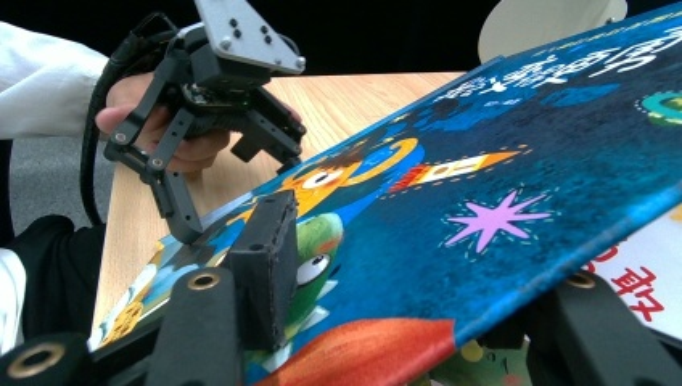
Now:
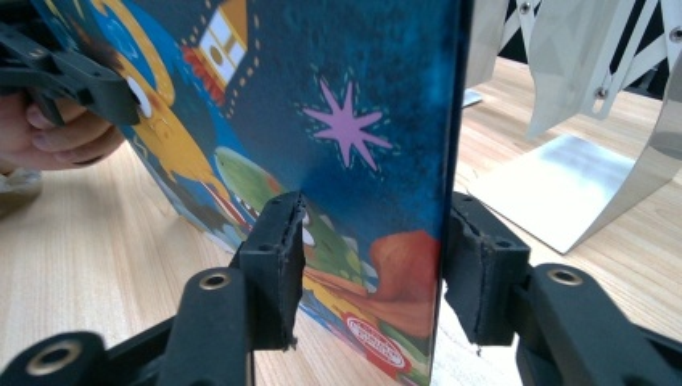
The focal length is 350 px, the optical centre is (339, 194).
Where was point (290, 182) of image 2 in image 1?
moved
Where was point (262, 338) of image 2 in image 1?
on the gripper
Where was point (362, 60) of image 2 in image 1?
moved
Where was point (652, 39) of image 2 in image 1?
out of view
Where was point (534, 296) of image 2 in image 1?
on the gripper
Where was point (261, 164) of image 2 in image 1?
moved
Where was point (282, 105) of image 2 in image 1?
moved
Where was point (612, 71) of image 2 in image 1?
out of view
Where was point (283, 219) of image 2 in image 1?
on the gripper
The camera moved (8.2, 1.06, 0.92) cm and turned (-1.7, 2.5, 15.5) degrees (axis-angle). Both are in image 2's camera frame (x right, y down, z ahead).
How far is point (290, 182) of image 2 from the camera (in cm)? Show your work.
In image 1: it moved, so can't triangulate
Estimated depth: about 9.8 cm
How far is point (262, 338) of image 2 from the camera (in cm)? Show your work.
In image 1: it moves with the camera, so can't triangulate
Estimated depth: about 7.1 cm
